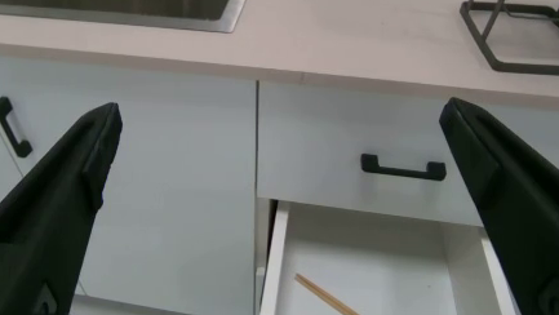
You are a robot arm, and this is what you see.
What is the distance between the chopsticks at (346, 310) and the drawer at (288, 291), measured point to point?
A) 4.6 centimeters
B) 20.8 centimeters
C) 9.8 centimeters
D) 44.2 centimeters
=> C
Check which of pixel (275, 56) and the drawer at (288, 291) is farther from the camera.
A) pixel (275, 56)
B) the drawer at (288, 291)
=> B
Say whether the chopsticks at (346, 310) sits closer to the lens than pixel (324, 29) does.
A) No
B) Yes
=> A
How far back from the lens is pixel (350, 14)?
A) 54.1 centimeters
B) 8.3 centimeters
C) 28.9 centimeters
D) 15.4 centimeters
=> A
